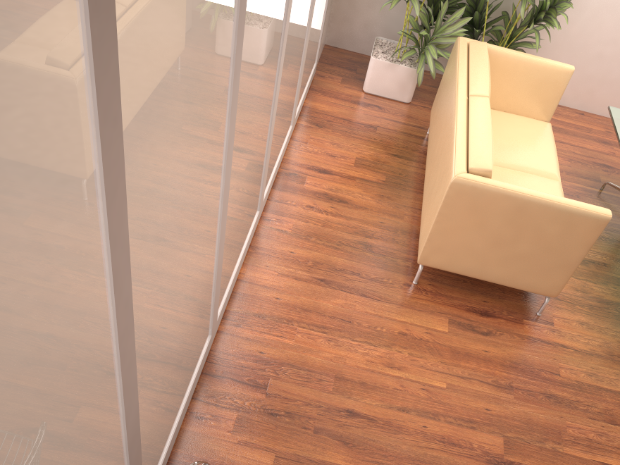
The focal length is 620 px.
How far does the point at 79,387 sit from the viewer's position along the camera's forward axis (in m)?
1.32

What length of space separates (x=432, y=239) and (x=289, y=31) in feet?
4.39

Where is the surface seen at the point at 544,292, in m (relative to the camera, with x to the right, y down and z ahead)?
(1.37, 0.35, 3.62)

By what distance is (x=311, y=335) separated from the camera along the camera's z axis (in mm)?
3327

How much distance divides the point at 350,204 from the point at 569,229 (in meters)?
1.45

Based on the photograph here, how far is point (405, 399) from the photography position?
311 centimetres

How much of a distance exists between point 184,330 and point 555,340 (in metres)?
2.31

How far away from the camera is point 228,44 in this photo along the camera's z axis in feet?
6.57

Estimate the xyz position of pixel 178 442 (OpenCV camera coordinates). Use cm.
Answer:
(-59, 94, 272)

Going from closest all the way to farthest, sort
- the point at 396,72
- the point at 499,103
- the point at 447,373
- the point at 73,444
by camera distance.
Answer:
the point at 73,444
the point at 447,373
the point at 499,103
the point at 396,72

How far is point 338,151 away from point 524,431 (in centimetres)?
244

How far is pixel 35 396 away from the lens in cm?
110

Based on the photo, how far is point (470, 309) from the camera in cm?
368

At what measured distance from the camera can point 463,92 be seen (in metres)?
3.95

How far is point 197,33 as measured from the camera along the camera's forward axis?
163cm

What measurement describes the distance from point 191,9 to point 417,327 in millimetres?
2403

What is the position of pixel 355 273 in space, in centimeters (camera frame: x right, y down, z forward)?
(27, 25, 375)

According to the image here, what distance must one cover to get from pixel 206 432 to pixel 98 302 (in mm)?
1645

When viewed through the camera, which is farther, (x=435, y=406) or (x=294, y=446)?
(x=435, y=406)

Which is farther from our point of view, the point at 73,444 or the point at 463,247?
the point at 463,247

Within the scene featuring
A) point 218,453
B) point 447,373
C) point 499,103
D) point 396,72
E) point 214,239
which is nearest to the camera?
point 214,239

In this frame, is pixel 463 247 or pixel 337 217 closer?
pixel 463 247

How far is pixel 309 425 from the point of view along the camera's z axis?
2.90 meters
